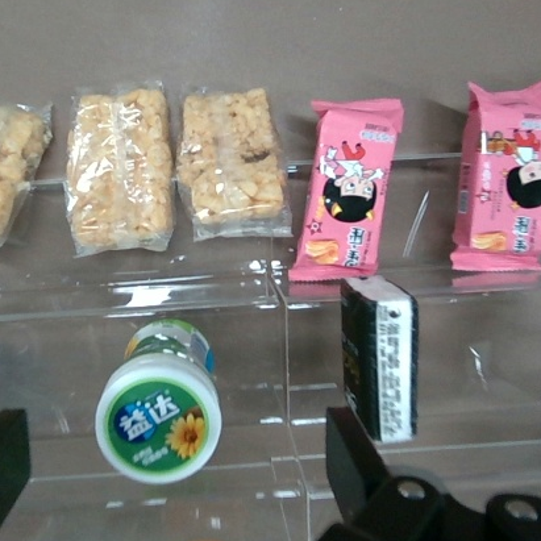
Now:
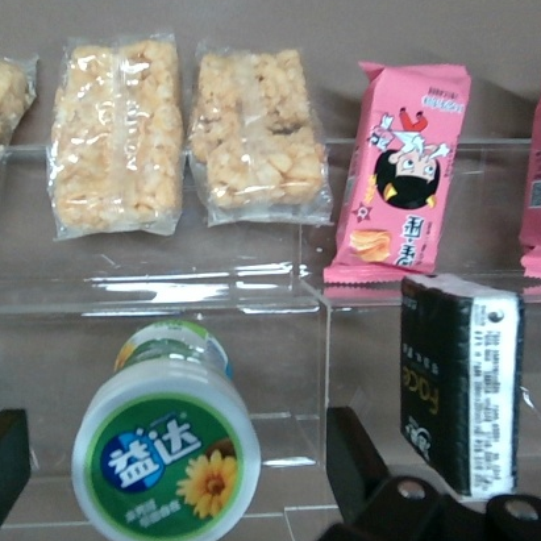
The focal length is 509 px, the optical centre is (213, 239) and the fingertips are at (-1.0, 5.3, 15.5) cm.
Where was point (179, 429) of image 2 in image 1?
[164, 401]
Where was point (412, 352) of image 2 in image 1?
[345, 338]
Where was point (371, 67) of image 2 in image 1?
[320, 107]
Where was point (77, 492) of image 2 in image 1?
[100, 445]
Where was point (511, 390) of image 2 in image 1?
[408, 365]
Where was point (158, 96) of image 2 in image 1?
[150, 138]
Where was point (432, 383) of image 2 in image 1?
[355, 362]
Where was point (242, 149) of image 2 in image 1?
[218, 179]
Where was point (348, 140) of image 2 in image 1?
[309, 161]
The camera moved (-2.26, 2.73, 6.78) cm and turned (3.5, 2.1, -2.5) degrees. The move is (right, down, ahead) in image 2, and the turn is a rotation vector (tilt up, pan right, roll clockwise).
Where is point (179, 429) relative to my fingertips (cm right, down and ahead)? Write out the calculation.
Match in image 1: (164, 401)
Lens distortion: small
With the camera's turn undone = (164, 401) rotated by (-3.5, -2.1, 2.5) degrees = (136, 434)
Disparity in x = 136 - 179 = -43 px
Pixels from centre = 136 - 213 = -77 px
Depth = (focal length * move right - pixels from centre * move ahead) / disparity = (509 * (-2.26) - (-77) * 6.78) / (-43) = (-1150.34 - (-522.06)) / (-43) = -628.28 / (-43) = 14.6 cm
Right of the camera = (x - centre x) * depth / focal length = (179 - 213) * 14.6 / 509 = -1.0 cm
Down from the camera = (y - centre y) * depth / focal length = (429 - 239) * 14.6 / 509 = 5.4 cm
From the fingertips = (right, down, depth) - fingertips = (-1.0, 5.4, 14.6) - (-1.0, 5.3, 15.5) = (0.0, 0.1, -0.9) cm
Between the fingers? yes
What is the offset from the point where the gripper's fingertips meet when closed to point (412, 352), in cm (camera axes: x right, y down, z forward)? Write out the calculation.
Match in image 1: (345, 338)
Lens distortion: small
With the camera's turn undone = (345, 338) rotated by (-3.5, -2.1, 2.5) degrees = (322, 375)
Disparity in x = 322 - 412 = -90 px
Pixels from centre = 322 - 213 = 109 px
Depth = (focal length * move right - pixels from centre * move ahead) / disparity = (509 * (-2.26) - 109 * 6.78) / (-90) = (-1150.34 - 739.02) / (-90) = -1889.36 / (-90) = 21.0 cm
Right of the camera = (x - centre x) * depth / focal length = (412 - 213) * 21.0 / 509 = 8.2 cm
Down from the camera = (y - centre y) * depth / focal length = (352 - 239) * 21.0 / 509 = 4.7 cm
From the fingertips = (right, down, depth) - fingertips = (8.2, 4.7, 21.0) - (-1.0, 5.3, 15.5) = (9.2, -0.6, 5.5) cm
Between the fingers? no
